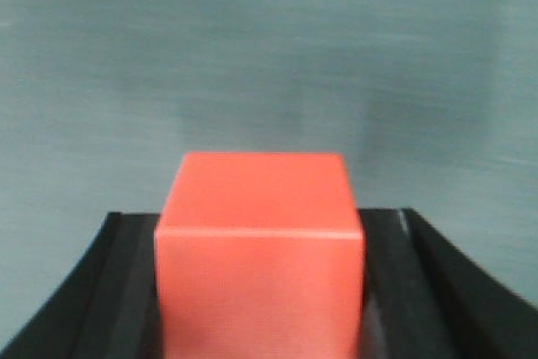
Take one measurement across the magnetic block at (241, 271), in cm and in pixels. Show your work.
Actual span ≈ 3.4 cm
Endpoints: (156, 271), (362, 271)
Apparent span = 362 - 156 = 206 px
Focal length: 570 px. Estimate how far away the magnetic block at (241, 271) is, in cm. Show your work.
Distance = focal length · actual span / apparent span = 570 · 3.4 / 206 = 9.4 cm
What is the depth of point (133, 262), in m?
0.096
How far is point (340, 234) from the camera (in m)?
0.092
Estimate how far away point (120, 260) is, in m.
0.096
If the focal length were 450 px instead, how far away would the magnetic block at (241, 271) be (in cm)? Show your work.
Distance = focal length · actual span / apparent span = 450 · 3.4 / 206 = 7.4 cm
